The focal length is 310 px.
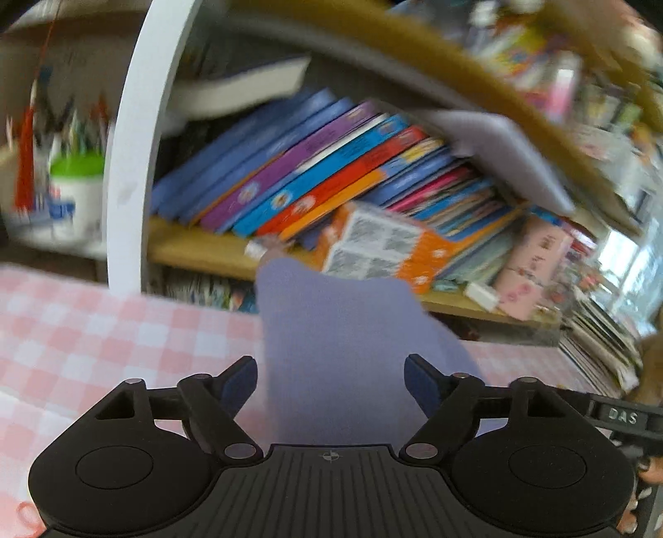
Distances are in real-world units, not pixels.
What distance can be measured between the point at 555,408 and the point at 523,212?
458 millimetres

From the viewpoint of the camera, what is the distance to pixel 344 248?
32.7cm

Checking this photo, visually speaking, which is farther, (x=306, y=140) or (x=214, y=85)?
(x=306, y=140)

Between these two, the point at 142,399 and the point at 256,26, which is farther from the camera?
the point at 256,26

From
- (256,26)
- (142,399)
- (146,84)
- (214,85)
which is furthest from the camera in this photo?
(256,26)

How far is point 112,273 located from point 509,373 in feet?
1.60

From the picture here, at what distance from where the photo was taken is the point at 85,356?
17.5 cm

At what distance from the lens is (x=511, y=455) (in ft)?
0.17

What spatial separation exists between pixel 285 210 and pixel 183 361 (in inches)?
8.20

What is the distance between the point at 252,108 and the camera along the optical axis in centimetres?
29.1

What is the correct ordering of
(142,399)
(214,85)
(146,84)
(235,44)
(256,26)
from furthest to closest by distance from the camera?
1. (235,44)
2. (256,26)
3. (214,85)
4. (146,84)
5. (142,399)

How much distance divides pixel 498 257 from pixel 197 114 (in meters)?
0.47

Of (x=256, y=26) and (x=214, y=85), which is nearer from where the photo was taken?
(x=214, y=85)

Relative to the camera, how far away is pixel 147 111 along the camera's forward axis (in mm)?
187

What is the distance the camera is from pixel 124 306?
0.24 metres

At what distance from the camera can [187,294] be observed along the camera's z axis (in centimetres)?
33.9

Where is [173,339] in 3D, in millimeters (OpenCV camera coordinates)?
(-132, 44, 232)

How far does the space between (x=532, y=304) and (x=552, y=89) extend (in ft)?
1.13

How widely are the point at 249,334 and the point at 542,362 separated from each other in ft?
1.52

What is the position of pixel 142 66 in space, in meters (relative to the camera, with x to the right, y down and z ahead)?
(-0.151, -0.176, 0.165)

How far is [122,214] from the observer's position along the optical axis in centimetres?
22.4

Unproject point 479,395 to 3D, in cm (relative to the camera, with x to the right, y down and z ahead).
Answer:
(4.7, 3.5, 8.6)

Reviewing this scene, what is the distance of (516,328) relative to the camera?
472 millimetres
